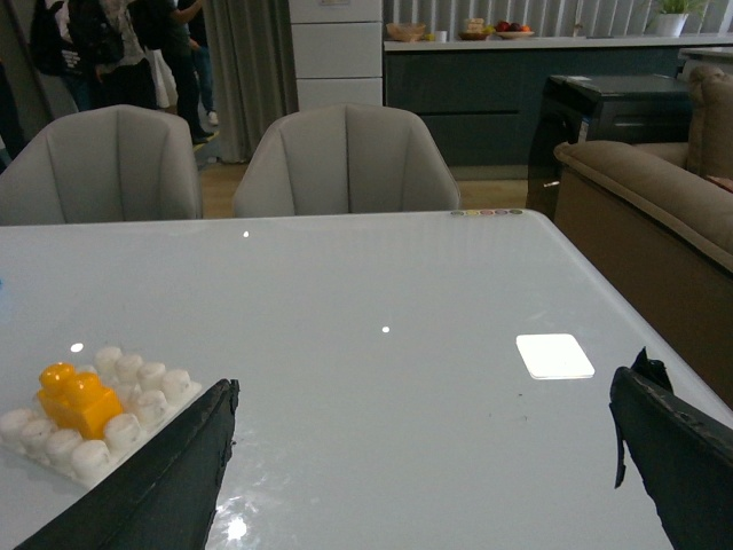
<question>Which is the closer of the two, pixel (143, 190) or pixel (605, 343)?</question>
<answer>pixel (605, 343)</answer>
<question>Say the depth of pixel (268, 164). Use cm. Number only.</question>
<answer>94.2</answer>
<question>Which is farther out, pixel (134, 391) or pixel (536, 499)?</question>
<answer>pixel (134, 391)</answer>
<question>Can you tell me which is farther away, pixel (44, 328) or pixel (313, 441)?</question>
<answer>pixel (44, 328)</answer>
